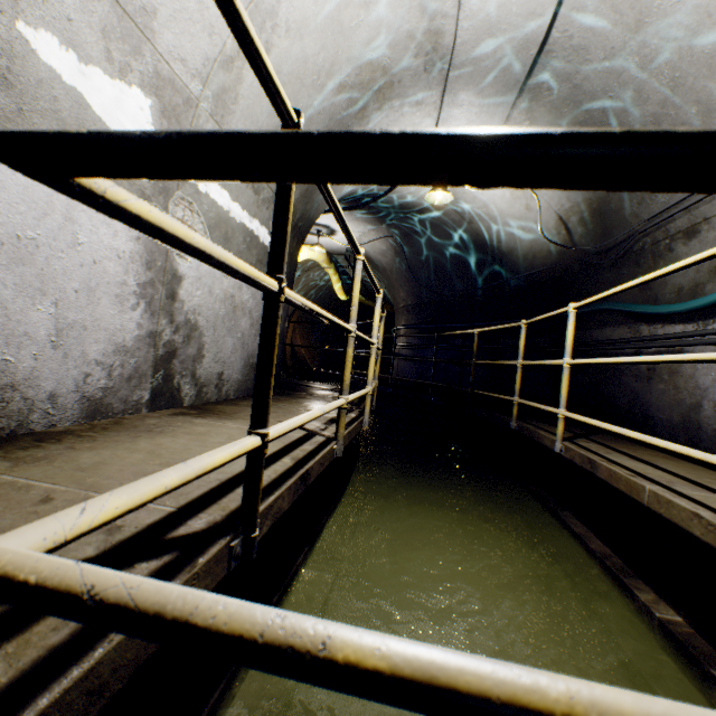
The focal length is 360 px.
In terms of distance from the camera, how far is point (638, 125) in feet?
12.2

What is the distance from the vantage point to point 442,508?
156 inches

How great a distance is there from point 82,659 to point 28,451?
52.2 inches

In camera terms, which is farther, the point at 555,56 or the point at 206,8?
the point at 555,56

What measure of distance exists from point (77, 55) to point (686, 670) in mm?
4243

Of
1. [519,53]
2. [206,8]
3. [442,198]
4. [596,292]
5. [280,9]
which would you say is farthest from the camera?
[442,198]

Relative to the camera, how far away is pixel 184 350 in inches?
113

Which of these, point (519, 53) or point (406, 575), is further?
point (519, 53)

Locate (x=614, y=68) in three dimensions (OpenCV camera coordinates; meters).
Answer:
(2.48, -2.79, 3.45)

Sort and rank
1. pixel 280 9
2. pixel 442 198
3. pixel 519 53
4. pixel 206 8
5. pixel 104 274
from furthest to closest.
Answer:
pixel 442 198
pixel 519 53
pixel 280 9
pixel 206 8
pixel 104 274

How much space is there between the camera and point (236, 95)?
2.84m

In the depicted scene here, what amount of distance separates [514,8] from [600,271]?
3.33m

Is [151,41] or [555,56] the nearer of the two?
[151,41]

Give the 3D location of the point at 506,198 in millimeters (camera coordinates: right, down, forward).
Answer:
(2499, -2688, 6035)

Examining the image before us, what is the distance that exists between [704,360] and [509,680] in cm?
205

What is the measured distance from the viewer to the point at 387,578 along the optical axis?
8.35 ft

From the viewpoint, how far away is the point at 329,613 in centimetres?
214

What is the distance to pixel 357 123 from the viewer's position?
4.36 meters

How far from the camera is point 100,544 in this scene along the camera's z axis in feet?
2.94

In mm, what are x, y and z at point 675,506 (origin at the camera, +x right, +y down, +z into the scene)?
(1590, 743, 1795)

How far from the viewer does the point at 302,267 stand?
40.8ft

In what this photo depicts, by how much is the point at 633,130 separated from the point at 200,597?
562 mm

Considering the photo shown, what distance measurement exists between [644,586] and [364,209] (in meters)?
7.27
